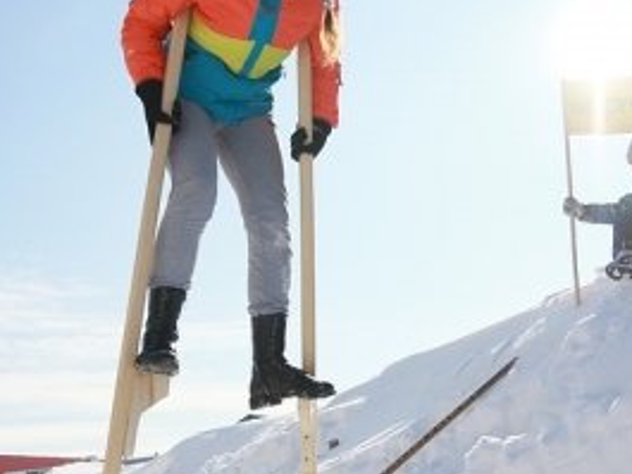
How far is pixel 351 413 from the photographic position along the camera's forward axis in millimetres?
11713

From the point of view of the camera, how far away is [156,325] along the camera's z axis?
3.10 metres

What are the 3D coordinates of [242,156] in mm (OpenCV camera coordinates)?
(-304, -331, 3525)

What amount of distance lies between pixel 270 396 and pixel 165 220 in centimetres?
77

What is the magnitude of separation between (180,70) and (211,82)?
166 millimetres

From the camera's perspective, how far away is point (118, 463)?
302cm

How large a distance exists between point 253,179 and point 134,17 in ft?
2.69

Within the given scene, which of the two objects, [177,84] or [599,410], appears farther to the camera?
[599,410]

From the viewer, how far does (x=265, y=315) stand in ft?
10.7

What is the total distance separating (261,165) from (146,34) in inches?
27.6

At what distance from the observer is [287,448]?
9.77 metres

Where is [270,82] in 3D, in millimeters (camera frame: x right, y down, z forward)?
(-194, -656, 3659)

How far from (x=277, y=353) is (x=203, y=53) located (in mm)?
1258

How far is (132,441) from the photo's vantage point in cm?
322

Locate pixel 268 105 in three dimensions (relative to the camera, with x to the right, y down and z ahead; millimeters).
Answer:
(-205, -556, 3662)

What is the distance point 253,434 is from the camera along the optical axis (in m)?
13.1

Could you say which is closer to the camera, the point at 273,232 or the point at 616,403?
the point at 273,232

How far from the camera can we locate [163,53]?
3502 millimetres

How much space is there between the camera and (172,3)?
136 inches

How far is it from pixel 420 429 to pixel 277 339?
464 centimetres
